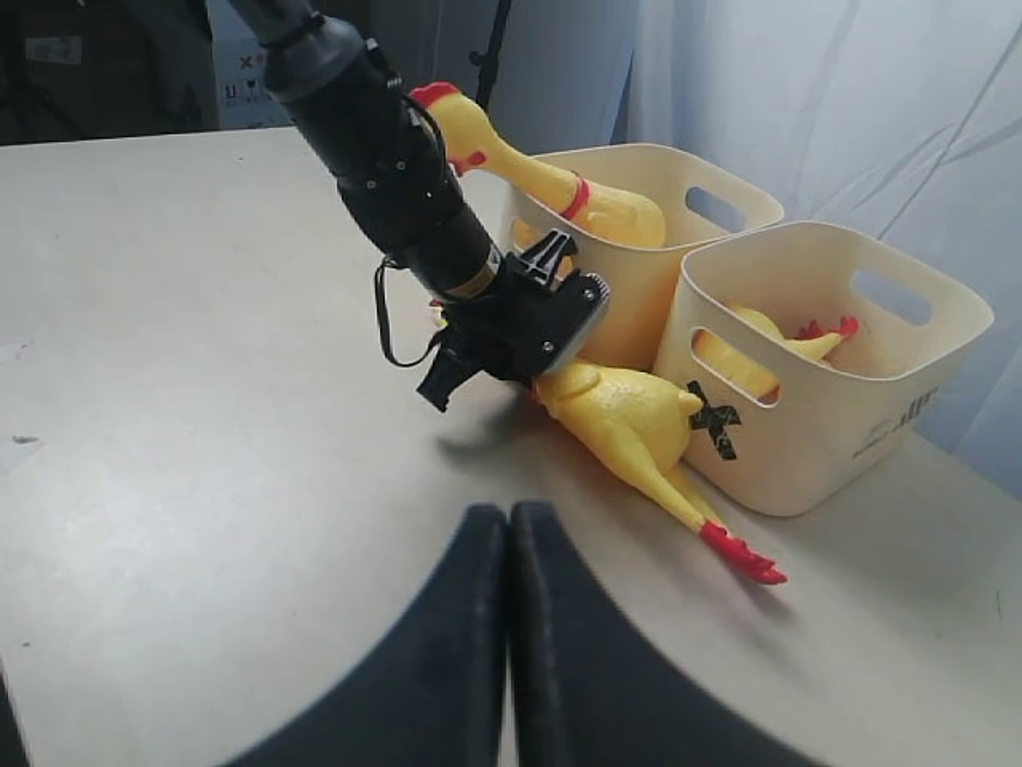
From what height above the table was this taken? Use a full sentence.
The lens's height over the table is 399 mm.
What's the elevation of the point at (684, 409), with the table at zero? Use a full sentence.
The point at (684, 409) is 65 mm above the table.
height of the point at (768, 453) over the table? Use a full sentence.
The point at (768, 453) is 59 mm above the table.
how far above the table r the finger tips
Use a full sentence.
The fingertips are 304 mm off the table.
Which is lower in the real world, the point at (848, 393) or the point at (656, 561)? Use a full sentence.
The one that's lower is the point at (656, 561).
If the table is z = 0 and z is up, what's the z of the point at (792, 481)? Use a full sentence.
The point at (792, 481) is 41 mm above the table.
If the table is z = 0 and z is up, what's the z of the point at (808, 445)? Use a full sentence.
The point at (808, 445) is 78 mm above the table.
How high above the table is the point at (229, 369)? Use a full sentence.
Relative to the table, the height of the point at (229, 369) is 0 mm.
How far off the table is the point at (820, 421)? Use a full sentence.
Relative to the table, the height of the point at (820, 421) is 100 mm.
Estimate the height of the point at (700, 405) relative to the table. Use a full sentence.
Relative to the table, the height of the point at (700, 405) is 64 mm.
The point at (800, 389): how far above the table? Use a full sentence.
Relative to the table, the height of the point at (800, 389) is 120 mm.
